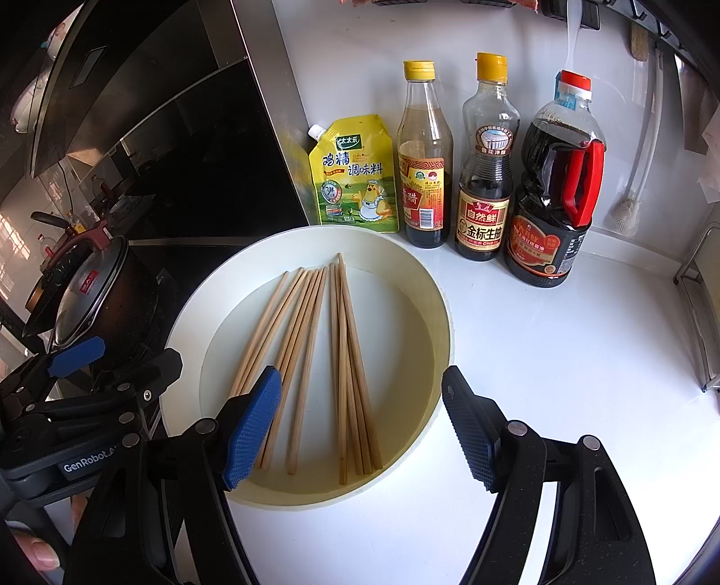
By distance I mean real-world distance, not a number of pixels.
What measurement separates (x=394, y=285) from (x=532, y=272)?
0.562 ft

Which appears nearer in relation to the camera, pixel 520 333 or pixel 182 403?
pixel 182 403

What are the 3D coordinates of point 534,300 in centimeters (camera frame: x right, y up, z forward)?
(21.1, 0.7, 28.9)

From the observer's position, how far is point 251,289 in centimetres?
33.7

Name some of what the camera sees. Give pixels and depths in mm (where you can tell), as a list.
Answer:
- round cream tray (431, 315): 250 mm
- metal rack (707, 324)

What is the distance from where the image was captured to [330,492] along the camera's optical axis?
189 millimetres

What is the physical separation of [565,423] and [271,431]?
11.32 inches

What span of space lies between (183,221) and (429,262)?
0.49 metres

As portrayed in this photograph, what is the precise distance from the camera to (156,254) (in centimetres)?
52.4

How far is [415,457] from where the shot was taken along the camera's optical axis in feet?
0.72

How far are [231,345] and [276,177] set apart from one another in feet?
0.73

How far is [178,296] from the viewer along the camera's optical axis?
1.189 feet

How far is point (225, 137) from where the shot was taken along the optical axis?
28.5 cm

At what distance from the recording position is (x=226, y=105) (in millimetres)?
242

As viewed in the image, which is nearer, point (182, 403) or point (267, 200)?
point (182, 403)

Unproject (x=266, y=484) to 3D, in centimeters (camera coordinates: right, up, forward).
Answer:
(-8.4, -15.8, 19.8)

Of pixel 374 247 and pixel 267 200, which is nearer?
pixel 374 247

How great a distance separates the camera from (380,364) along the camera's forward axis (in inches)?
10.01
